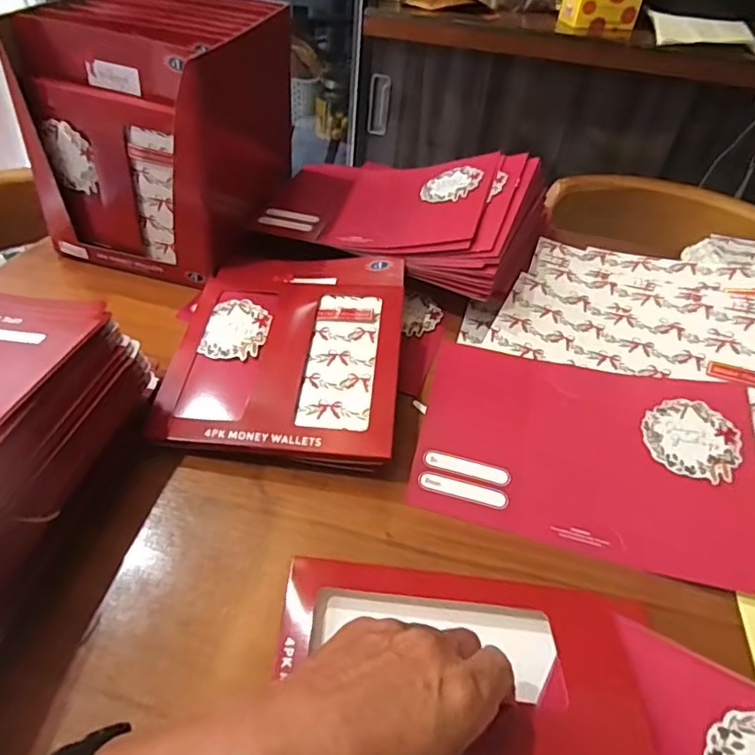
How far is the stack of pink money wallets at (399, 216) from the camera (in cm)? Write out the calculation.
Opposite edges: (297, 172), (535, 250)
Actual size: about 27.7 cm
Apparent size = sqrt((535 - 297)^2 + (250 - 172)^2) = 250 px
Focal length: about 560 px
Distance = focal length * actual size / apparent size = 560 * 27.7 / 250 = 62.0 cm
